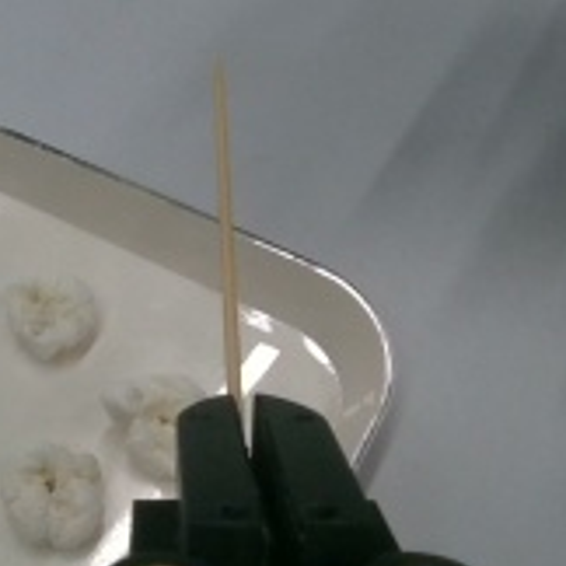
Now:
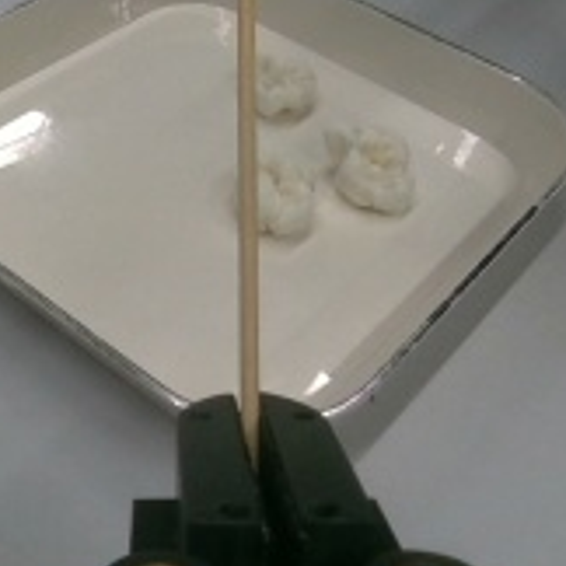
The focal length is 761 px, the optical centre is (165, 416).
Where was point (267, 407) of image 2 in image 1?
on the gripper
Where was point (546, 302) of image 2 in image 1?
hidden
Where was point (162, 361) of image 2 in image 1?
out of view
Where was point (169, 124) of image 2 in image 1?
out of view
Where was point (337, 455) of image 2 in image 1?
on the gripper
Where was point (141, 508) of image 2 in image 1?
on the gripper
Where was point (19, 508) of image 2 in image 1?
out of view
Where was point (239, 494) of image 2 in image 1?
on the gripper
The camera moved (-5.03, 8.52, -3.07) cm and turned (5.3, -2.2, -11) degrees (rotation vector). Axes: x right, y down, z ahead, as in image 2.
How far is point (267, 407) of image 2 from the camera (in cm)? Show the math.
Match in image 1: it moves with the camera, so can't triangulate
Depth ≈ 9.8 cm
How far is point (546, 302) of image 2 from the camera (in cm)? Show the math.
Match in image 1: hidden, so can't triangulate
Depth ≈ 19.1 cm
